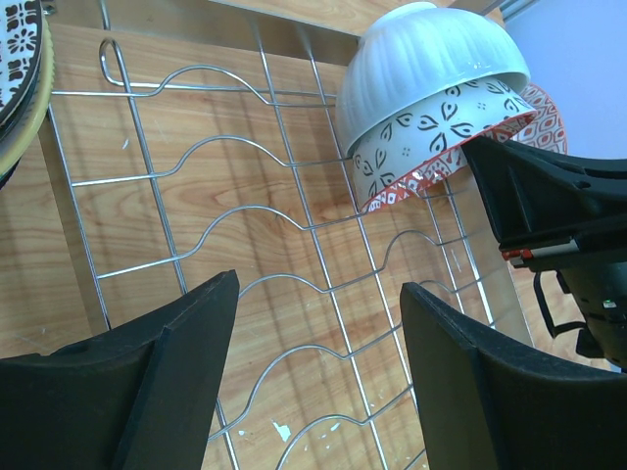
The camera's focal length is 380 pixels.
camera-to-point (335,44) distance ... 24.3 centimeters
dist point (518,154) to point (509,334) ... 15.9 centimeters
point (509,334) camera range ... 32.5 centimeters
point (198,377) vs point (518,154) closest ... Point (198,377)
point (267,258) distance to camera ... 25.3 centimeters
